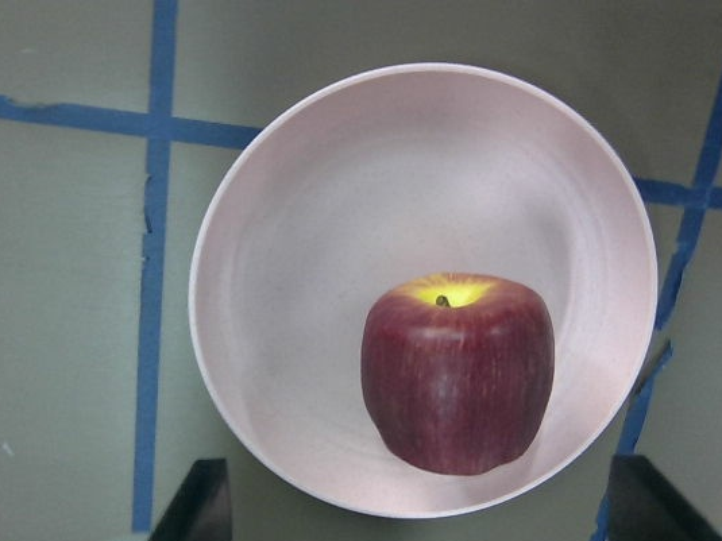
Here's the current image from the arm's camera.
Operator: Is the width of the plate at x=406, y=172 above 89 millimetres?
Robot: yes
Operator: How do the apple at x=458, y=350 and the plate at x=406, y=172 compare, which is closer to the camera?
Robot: the apple
